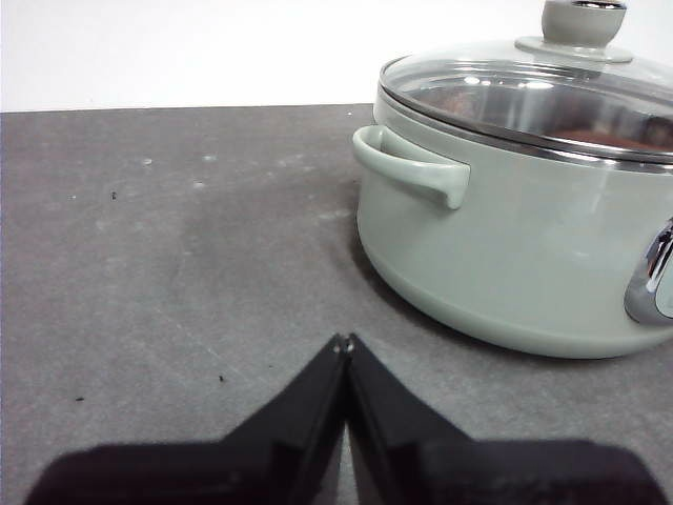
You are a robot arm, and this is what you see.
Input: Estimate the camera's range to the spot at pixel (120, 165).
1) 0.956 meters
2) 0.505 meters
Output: 2
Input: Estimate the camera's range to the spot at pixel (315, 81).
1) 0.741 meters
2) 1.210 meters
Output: 1
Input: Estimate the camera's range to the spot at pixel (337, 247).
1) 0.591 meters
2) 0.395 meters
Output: 2
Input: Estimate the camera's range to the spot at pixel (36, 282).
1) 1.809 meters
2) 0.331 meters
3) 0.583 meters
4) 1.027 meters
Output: 2
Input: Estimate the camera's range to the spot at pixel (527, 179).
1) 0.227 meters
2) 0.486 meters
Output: 1
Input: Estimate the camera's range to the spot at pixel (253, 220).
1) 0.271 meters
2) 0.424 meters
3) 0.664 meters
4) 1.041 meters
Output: 2
